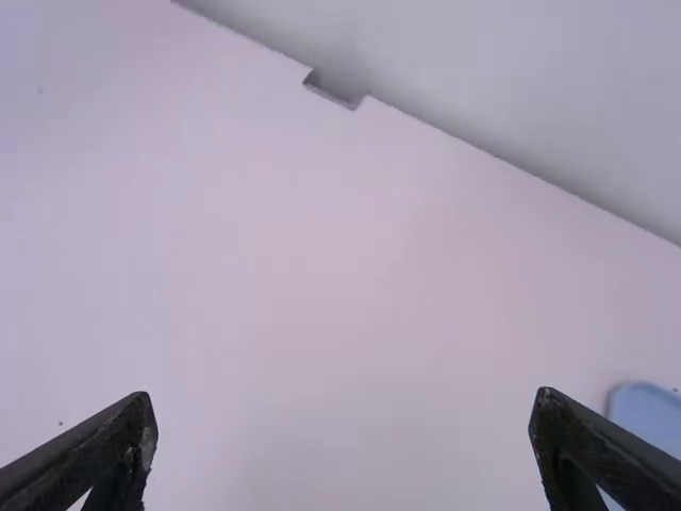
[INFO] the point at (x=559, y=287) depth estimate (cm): 39
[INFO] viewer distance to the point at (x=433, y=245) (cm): 39
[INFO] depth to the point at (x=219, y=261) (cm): 34
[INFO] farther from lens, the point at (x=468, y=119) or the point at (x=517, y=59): point at (x=468, y=119)
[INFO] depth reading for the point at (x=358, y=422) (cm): 31
